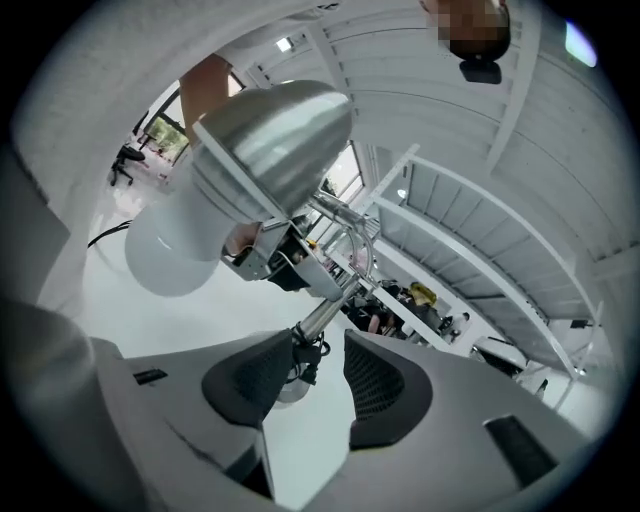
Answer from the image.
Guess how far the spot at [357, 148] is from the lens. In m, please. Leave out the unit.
4.77
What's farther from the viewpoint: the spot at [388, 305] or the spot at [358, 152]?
spot at [358, 152]
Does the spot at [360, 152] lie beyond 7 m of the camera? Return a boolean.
False
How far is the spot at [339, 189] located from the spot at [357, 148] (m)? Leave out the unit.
1.71
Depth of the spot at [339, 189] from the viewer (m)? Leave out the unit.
5.76
